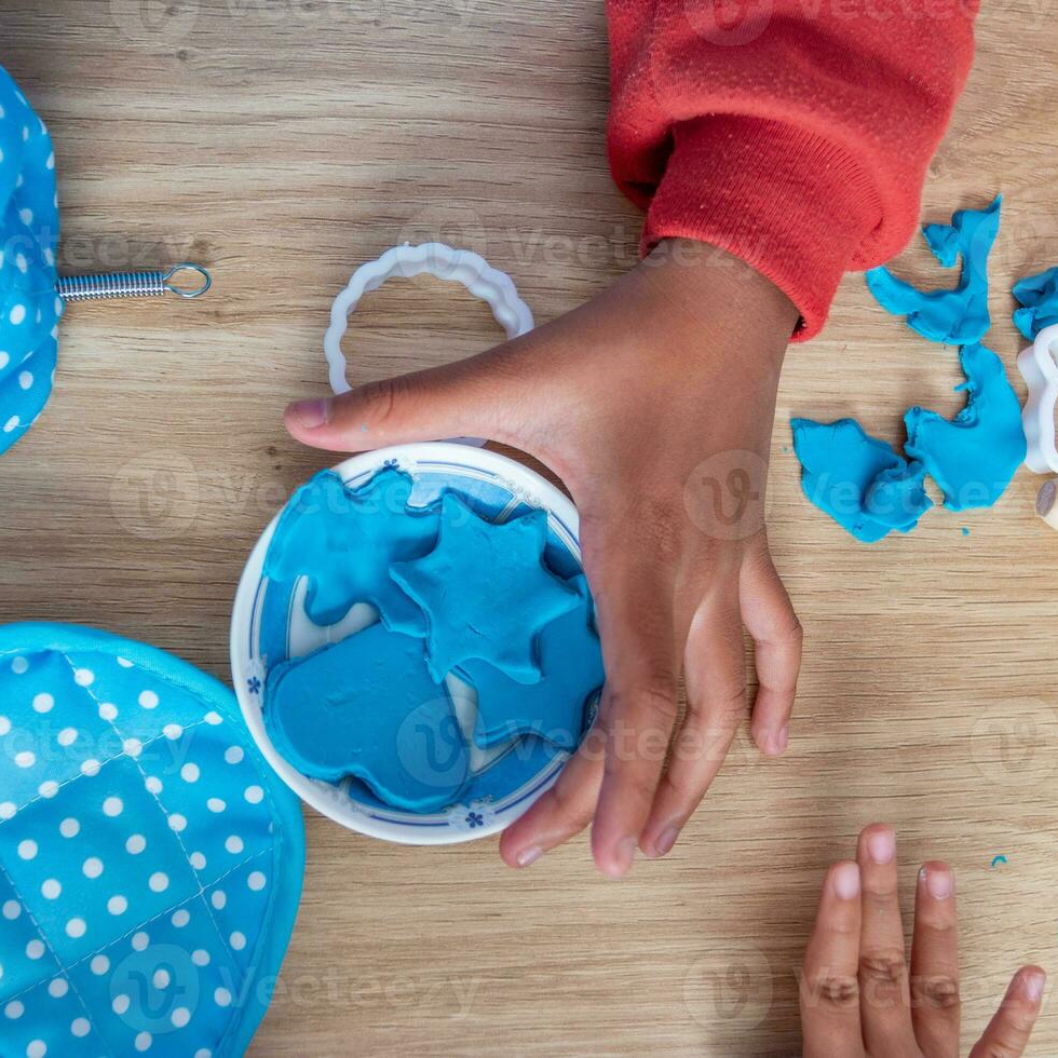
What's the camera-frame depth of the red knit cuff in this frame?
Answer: 11.9 inches
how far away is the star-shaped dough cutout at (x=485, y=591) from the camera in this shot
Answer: 12.2 inches
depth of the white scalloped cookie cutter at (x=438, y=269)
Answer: 13.1 inches
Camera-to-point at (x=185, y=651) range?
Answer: 12.6 inches
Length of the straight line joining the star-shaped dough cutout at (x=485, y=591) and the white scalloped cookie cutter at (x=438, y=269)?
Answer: 3.5 inches
